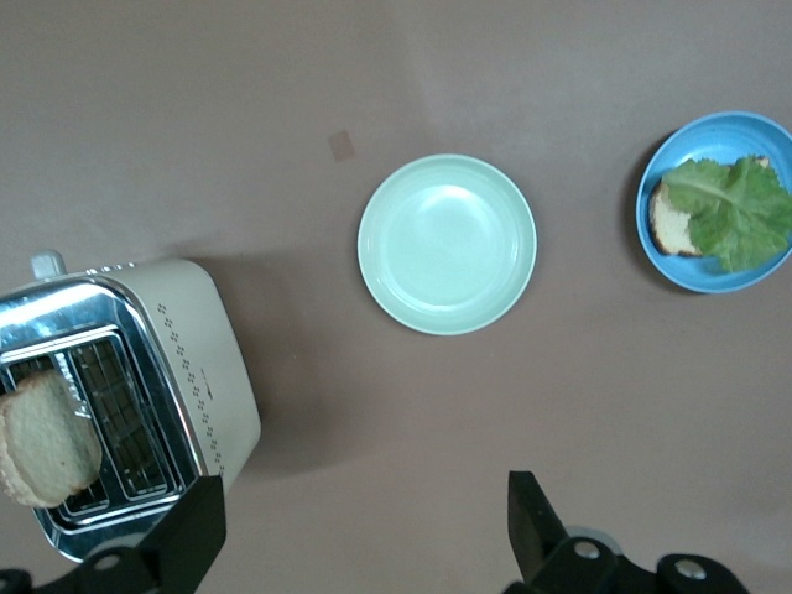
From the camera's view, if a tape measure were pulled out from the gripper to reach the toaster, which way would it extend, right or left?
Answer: Left.
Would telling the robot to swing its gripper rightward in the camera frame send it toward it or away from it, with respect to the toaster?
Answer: Away from it.
